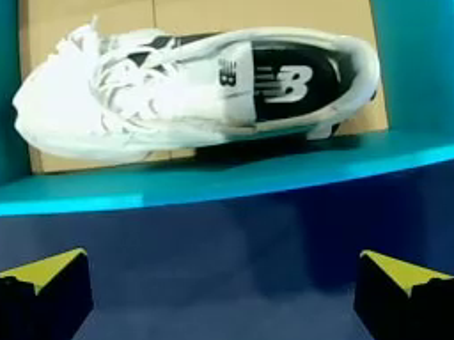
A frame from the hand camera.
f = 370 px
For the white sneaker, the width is 7 centimetres.
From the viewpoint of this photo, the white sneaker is 25 centimetres away.
